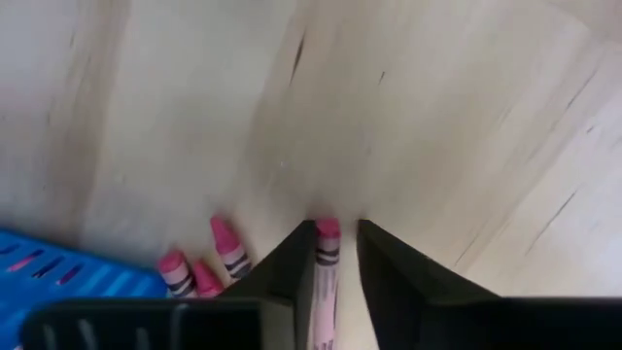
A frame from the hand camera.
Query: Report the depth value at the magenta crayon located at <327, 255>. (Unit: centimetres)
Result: roughly 10.9cm
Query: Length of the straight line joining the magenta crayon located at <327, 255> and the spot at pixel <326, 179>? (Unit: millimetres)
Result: roughly 27mm
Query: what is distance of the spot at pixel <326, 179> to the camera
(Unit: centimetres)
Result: roughly 10.3cm
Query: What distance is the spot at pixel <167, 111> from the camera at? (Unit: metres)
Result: roughly 0.094m
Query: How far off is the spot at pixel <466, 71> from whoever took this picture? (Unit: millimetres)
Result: roughly 90mm
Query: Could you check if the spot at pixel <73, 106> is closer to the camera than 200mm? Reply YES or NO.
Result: YES
